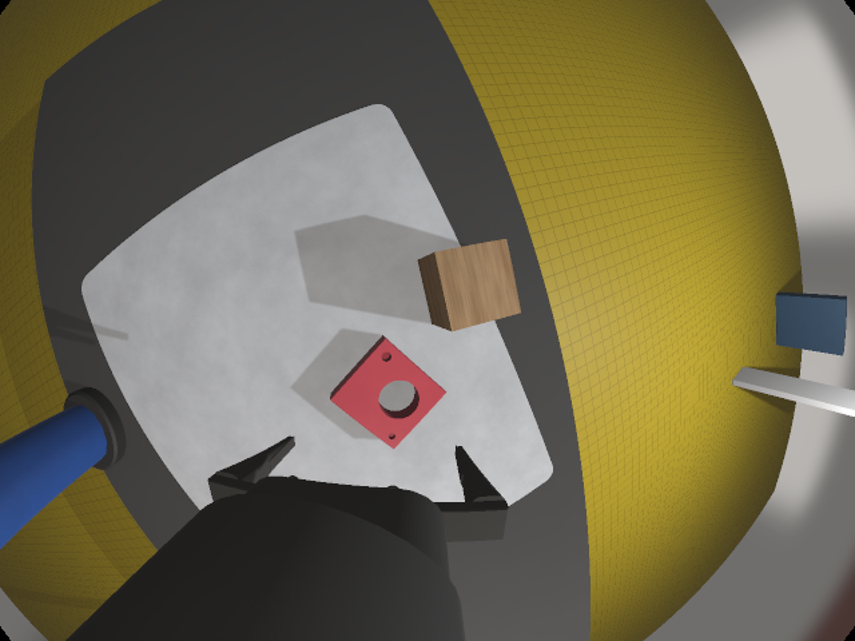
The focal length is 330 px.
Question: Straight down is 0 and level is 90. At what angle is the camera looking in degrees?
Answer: about 15°

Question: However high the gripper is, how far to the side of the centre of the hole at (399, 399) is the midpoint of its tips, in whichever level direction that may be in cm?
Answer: about 3.2 centimeters

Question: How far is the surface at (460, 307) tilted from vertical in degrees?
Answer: about 90°

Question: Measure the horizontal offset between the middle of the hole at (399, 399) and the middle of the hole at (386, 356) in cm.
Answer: about 3.9 centimeters

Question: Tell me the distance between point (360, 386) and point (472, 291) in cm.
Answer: about 11.8 centimeters

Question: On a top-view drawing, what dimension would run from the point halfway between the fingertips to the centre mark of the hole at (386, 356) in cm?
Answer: about 3.4 centimeters

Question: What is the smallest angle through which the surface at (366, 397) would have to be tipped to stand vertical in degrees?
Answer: about 90°

